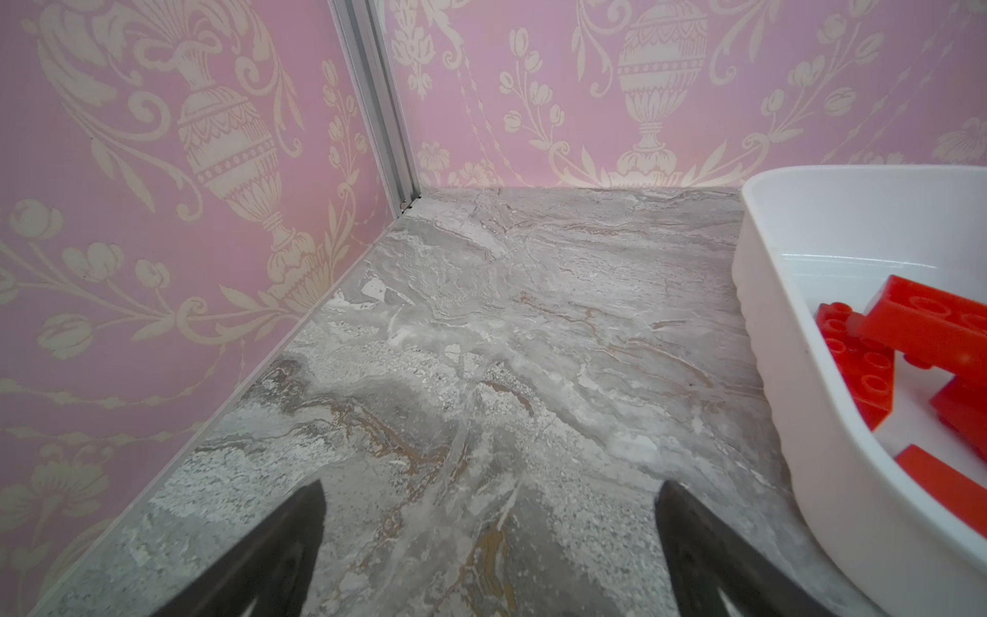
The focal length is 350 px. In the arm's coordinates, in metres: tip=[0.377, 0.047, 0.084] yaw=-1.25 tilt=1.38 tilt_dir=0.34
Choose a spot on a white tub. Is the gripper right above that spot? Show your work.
White tub: at (841, 225)
Spot straight below the gripper: (505, 593)
Offset right in the image ≈ 0.247 m
Offset up in the image ≈ 0.175 m
Image right, in the arm's axes = (cos(yaw), sin(yaw)) = (cos(-1.25), sin(-1.25)) = (0.315, -0.949)
Image up, in the arm's axes = (-sin(yaw), cos(yaw)) = (0.949, 0.315)
Move = offset right × image right + offset up × image up = 0.247 × (0.315, -0.949) + 0.175 × (0.949, 0.315) = (0.244, -0.179) m
New position = tip + move = (0.377, 0.047) + (0.244, -0.179) = (0.621, -0.132) m
Distance to move = √(0.244² + (-0.179)²) = 0.303 m
Lined up (within 0.02 m)? 0.303 ≥ 0.02, so no
